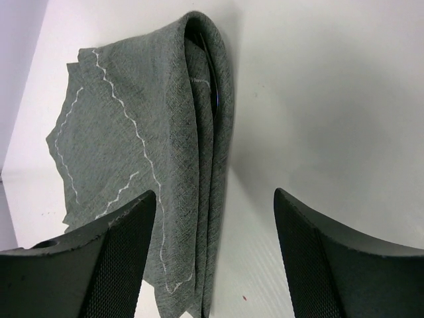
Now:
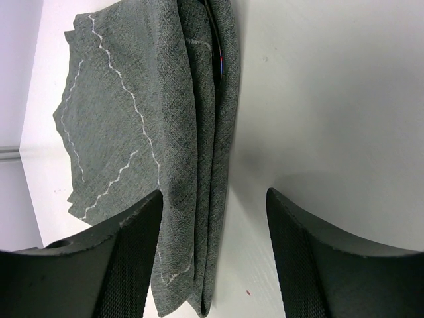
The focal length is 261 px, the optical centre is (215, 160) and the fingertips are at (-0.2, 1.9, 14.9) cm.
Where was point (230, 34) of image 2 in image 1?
[225, 74]
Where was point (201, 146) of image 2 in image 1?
[202, 167]
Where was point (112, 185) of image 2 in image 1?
[111, 205]
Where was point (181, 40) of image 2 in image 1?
[187, 79]
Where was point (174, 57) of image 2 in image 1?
[181, 94]
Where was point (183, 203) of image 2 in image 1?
[187, 217]
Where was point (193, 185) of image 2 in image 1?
[196, 201]
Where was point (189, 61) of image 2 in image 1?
[193, 96]
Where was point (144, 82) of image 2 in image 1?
[145, 111]
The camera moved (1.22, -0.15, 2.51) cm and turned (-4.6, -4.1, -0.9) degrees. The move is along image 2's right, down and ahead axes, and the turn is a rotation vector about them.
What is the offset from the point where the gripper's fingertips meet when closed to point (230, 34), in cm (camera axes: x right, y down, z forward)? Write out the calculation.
In image 1: (225, 74)
Lens distortion: small
With the camera's turn undone = (225, 74) rotated by (4.6, 4.1, 0.9) degrees = (246, 50)
Parallax in x = 246 - 230 = 16 px
Pixels from centre = 246 - 215 = 31 px
Depth = (focal length × move right - pixels from centre × move ahead) / parallax = (261 × 1.22 - 31 × 2.51) / 16 = (318.42 - 77.81) / 16 = 240.61 / 16 = 15.0 cm
Right of the camera = (x - centre x) × depth / focal length = (230 - 215) × 15.0 / 261 = 0.9 cm
Down from the camera = (y - centre y) × depth / focal length = (34 - 160) × 15.0 / 261 = -7.2 cm
From the fingertips = (right, down, depth) - fingertips = (0.9, -7.2, 15.0) - (-0.2, 1.9, 14.9) = (1.1, -9.1, 0.1) cm
Would the fingertips close on that exact spot? no
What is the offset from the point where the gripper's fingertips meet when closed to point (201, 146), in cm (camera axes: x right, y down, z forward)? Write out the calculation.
In image 1: (202, 167)
Lens distortion: small
With the camera's turn undone = (202, 167) rotated by (4.6, 4.1, 0.9) degrees = (221, 146)
Parallax in x = 221 - 201 = 20 px
Pixels from centre = 221 - 215 = 6 px
Depth = (focal length × move right - pixels from centre × move ahead) / parallax = (261 × 1.22 - 6 × 2.51) / 20 = (318.42 - 15.06) / 20 = 303.36 / 20 = 15.2 cm
Right of the camera = (x - centre x) × depth / focal length = (201 - 215) × 15.2 / 261 = -0.8 cm
Down from the camera = (y - centre y) × depth / focal length = (146 - 160) × 15.2 / 261 = -0.8 cm
From the fingertips = (right, down, depth) - fingertips = (-0.8, -0.8, 15.2) - (-0.2, 1.9, 14.9) = (-0.6, -2.7, 0.3) cm
Would the fingertips close on that exact spot? no
